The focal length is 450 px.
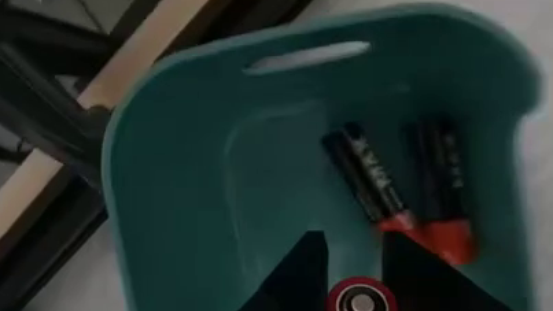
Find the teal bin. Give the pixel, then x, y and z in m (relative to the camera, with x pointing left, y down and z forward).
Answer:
(198,199), at (0.026, 0.015, 0.152)

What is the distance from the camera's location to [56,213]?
18.0 centimetres

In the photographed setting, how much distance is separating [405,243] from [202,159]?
0.085 m

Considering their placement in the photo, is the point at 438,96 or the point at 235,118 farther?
the point at 235,118

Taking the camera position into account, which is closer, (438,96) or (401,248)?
(401,248)

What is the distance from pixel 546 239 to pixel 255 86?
4.47 inches

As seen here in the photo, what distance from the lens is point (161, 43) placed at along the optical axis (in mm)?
161

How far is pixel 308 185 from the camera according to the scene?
0.163 m

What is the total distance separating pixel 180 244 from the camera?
0.459 feet

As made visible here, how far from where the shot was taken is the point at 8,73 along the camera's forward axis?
0.153 meters

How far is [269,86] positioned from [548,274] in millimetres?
118

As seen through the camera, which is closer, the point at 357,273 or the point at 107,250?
the point at 357,273

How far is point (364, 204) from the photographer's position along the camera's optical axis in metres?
0.147

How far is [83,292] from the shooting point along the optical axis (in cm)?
19.1

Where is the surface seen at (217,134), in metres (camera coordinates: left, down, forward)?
(0.021, -0.007, 0.161)

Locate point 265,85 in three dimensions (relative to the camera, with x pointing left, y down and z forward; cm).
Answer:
(0.3, -2.3, 15.1)

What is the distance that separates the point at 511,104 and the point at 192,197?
0.327ft

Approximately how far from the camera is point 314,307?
0.066 m
